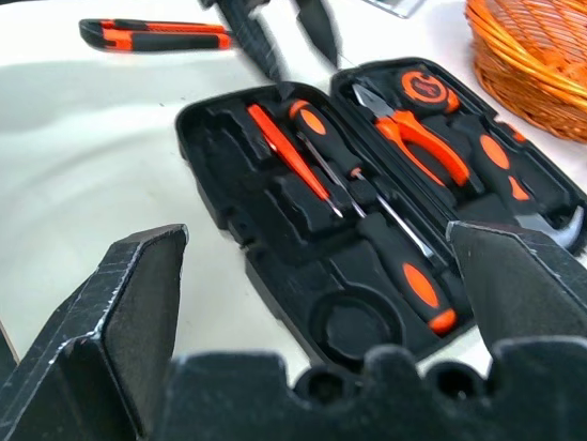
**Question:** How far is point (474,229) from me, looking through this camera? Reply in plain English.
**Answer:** Roughly 93 millimetres from the viewpoint.

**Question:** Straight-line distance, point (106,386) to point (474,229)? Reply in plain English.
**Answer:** 78 millimetres or so.

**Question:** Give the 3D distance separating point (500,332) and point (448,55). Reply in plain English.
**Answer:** Straight line: 500 millimetres.

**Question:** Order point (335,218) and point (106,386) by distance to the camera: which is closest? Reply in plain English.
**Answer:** It's point (106,386).

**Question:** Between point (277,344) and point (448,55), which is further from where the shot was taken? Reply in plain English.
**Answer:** Point (448,55) is further away.

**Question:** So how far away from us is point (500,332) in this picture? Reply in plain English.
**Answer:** Approximately 84 millimetres.

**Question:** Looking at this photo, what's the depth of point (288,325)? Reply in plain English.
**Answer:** Estimated at 248 millimetres.

